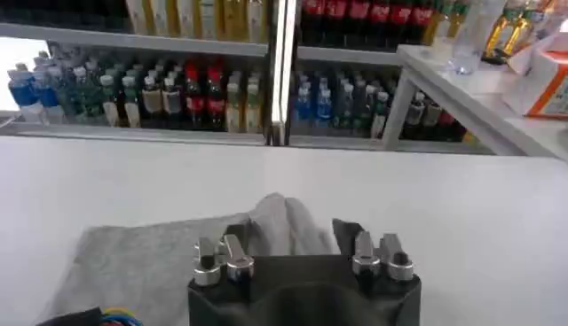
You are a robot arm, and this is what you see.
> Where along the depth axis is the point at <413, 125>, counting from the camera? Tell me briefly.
I'd say 115.7 cm.
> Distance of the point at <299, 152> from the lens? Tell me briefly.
Around 32.5 cm.
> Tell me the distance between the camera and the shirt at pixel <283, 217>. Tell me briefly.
23.1 cm or so.
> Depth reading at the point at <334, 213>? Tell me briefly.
I'd say 25.6 cm.
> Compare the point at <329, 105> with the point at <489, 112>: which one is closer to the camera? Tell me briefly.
Closer: the point at <489, 112>
